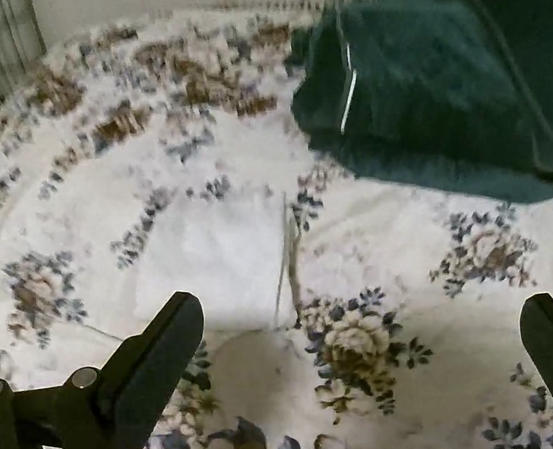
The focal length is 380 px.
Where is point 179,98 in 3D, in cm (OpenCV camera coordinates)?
(-25.2, -30.4, 90.1)

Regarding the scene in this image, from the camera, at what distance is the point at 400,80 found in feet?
2.154

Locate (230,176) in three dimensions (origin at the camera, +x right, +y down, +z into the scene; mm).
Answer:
(-92, -93, 754)

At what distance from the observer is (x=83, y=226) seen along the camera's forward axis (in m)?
0.697

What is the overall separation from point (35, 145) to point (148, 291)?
0.593 meters

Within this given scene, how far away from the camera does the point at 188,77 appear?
3.111 feet

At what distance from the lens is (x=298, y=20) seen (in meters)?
1.081

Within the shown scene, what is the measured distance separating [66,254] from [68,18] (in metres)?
1.483

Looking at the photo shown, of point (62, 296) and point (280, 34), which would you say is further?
point (280, 34)

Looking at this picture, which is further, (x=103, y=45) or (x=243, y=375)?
(x=103, y=45)

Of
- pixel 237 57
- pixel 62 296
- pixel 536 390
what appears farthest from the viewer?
pixel 237 57

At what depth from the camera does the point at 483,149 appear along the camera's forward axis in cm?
63.7

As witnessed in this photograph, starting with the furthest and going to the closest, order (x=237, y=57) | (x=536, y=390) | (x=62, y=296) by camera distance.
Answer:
(x=237, y=57)
(x=62, y=296)
(x=536, y=390)

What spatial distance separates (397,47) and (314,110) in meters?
0.212

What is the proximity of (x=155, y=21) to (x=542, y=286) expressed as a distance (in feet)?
4.543

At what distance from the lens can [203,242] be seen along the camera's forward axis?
61.6 cm

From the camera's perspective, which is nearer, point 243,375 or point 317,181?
point 243,375

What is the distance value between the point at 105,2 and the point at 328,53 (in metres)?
1.309

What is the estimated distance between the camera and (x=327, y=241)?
0.660 metres

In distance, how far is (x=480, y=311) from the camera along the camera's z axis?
0.560 meters

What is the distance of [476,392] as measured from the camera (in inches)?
19.13

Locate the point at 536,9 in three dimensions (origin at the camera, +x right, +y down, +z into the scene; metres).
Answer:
(0.579, -0.493, 0.620)

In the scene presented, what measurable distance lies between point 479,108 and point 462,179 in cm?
14.3
